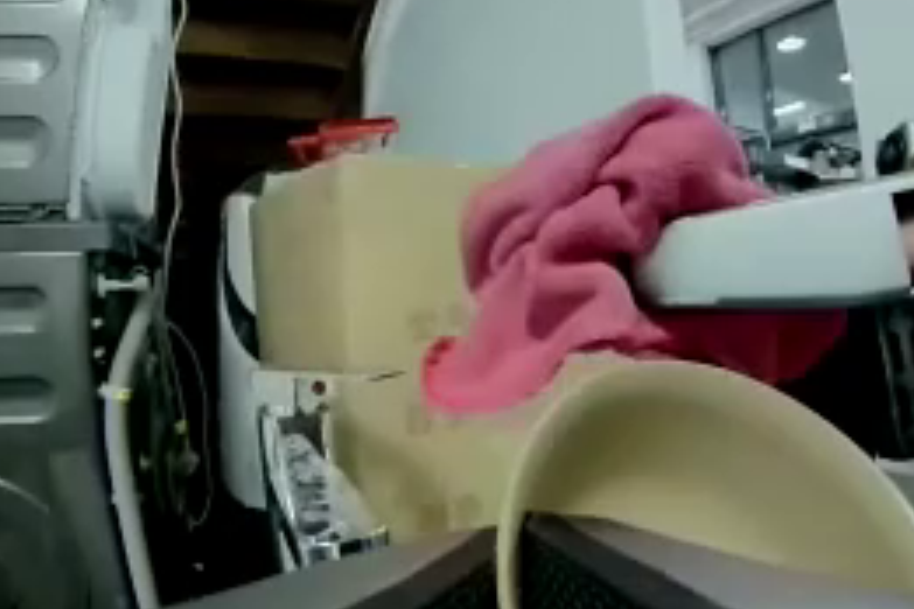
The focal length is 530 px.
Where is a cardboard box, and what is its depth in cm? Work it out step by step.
Location: (358, 243)
Edge pixels: (367, 373), (378, 157)
Size in the image = sqrt((378 - 367)**2 + (373 - 157)**2) = 216 px
True size ~ 16.4 cm
Depth = focal length * true size / size in the image = 530 * 16.4 / 216 = 40.2 cm
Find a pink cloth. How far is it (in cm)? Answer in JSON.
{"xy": [562, 229], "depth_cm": 14.5}
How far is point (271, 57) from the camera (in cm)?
174.7
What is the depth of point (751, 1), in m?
4.781
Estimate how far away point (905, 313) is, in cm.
15.4
